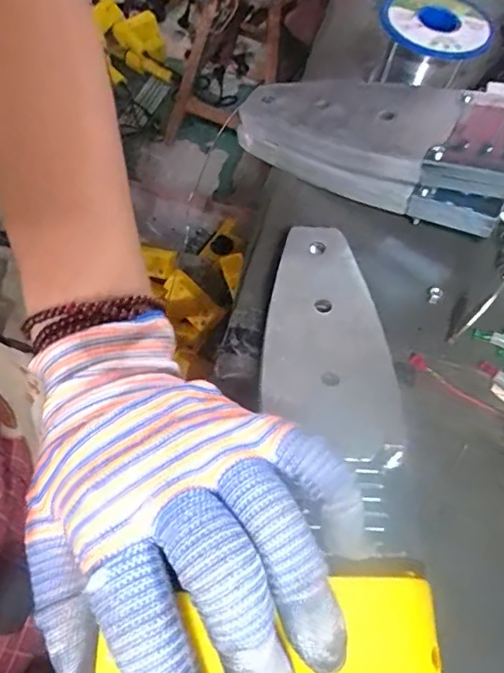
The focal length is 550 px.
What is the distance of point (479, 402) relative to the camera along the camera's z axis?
11.12 inches

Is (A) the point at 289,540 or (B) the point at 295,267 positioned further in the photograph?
(B) the point at 295,267

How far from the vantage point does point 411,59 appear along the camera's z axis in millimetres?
330

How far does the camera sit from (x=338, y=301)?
0.870 ft

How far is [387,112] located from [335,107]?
2.9cm

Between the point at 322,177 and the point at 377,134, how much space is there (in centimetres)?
4.5

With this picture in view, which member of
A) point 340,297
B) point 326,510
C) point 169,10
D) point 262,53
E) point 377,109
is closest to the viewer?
point 326,510

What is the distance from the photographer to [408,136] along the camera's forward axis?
296mm

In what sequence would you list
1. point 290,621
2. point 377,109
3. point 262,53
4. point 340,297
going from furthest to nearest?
point 262,53
point 377,109
point 340,297
point 290,621

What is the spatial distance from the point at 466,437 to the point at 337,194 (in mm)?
157

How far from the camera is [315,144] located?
12.36 inches

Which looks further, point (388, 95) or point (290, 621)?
point (388, 95)

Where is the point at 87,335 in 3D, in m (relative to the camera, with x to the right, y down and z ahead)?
(-0.068, -0.001, 0.224)

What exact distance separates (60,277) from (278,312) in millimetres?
99

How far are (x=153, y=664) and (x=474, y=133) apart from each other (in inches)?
10.83

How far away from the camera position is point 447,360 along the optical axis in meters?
0.29

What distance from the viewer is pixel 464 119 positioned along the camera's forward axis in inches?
11.63

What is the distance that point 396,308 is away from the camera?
0.31 metres

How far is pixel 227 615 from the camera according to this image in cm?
15.1

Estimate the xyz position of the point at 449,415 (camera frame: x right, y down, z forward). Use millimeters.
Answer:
(96, 39, 276)

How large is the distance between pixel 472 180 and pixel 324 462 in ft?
0.56

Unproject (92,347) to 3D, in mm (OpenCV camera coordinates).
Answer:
(-66, 5, 224)
